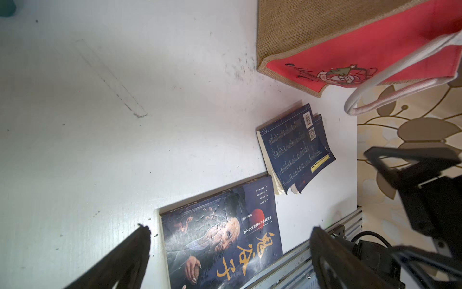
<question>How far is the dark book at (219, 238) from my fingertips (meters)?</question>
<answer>0.172 meters</answer>
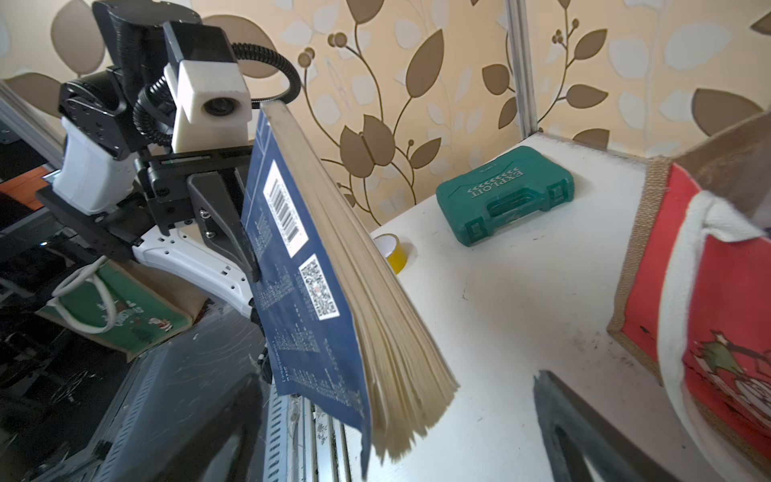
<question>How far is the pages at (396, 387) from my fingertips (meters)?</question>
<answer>0.027 meters</answer>
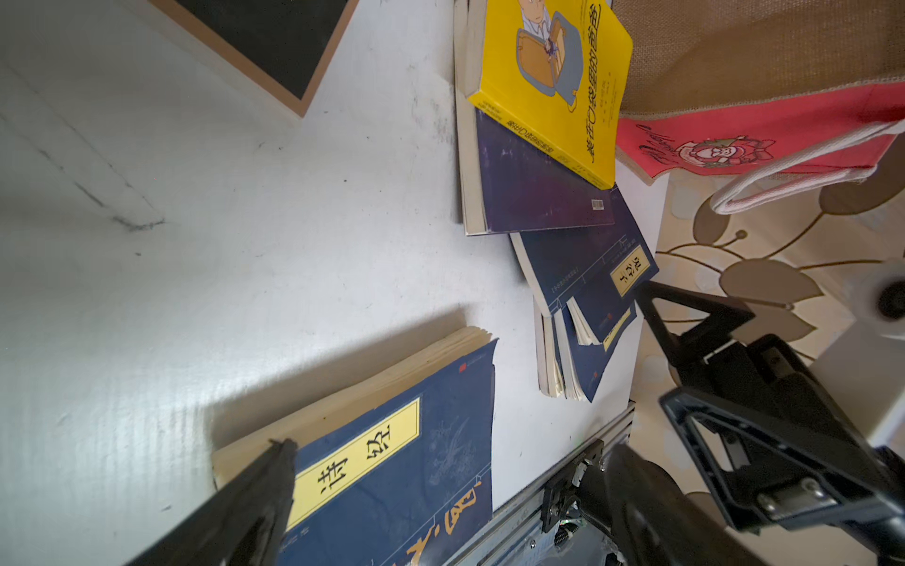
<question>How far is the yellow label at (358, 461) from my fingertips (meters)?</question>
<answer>0.109 meters</answer>
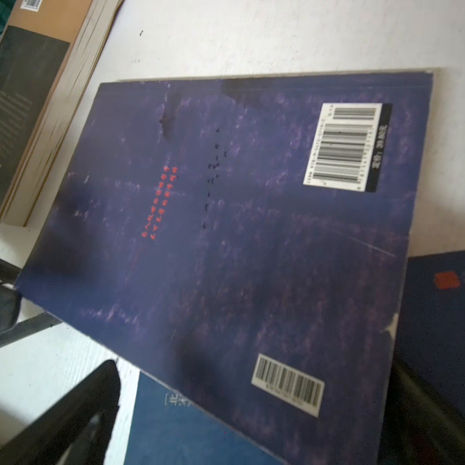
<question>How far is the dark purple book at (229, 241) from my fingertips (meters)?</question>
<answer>0.052 meters</answer>
